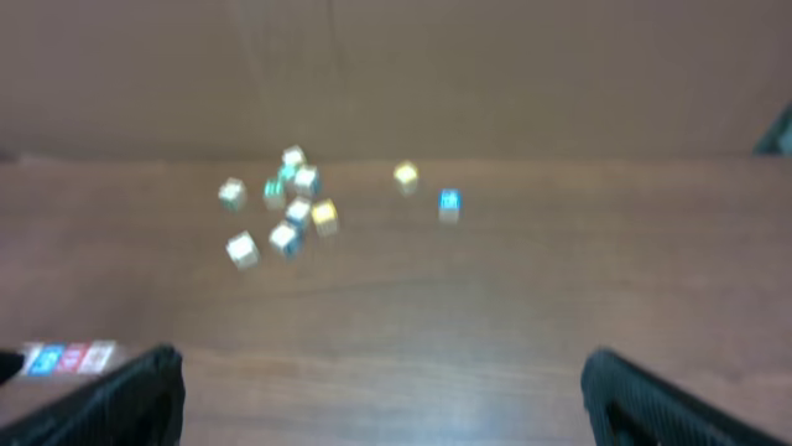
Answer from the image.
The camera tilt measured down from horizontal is 48°.
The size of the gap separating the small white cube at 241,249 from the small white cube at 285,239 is 2.1 cm.
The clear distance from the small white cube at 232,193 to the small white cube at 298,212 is 8.6 cm.
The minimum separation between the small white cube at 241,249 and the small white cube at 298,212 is 5.9 cm.
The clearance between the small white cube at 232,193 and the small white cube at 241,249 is 6.1 cm.
